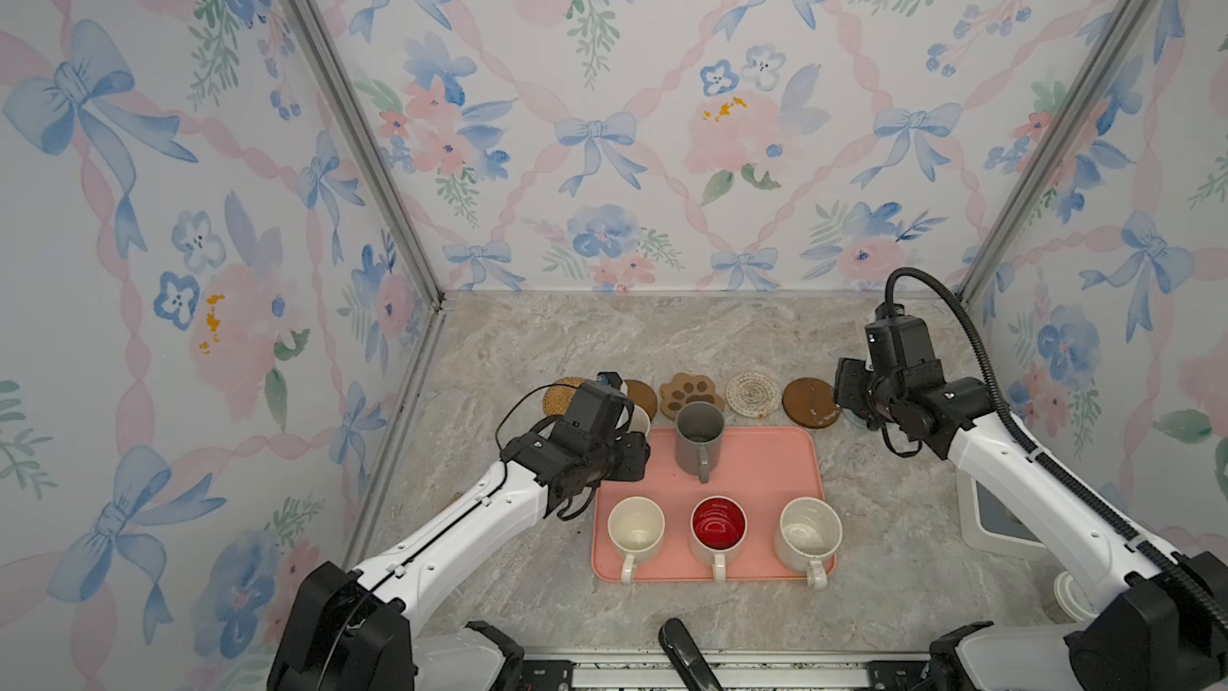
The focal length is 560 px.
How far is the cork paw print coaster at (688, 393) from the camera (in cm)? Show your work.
Real size ≈ 11.0 cm
Opposite edges: (660, 400), (716, 386)
Size in the image = √((716 - 660)² + (400 - 386)²) = 58 px
Depth = focal length · real size / size in the image = 560 · 11.0 / 58 = 106.2 cm
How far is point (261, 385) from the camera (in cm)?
73.2
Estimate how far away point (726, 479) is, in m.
0.965
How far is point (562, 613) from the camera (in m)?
0.820
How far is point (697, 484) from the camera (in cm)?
91.1
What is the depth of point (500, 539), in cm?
52.9
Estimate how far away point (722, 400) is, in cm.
105.4
